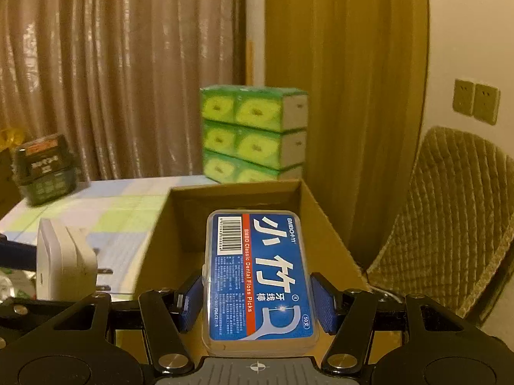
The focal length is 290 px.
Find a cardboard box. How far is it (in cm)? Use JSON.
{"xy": [186, 261], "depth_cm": 47.0}
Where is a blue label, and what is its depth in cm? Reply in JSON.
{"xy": [259, 298], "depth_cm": 12.0}
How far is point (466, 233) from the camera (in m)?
0.531
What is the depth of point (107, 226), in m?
0.571
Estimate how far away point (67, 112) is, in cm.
135.2
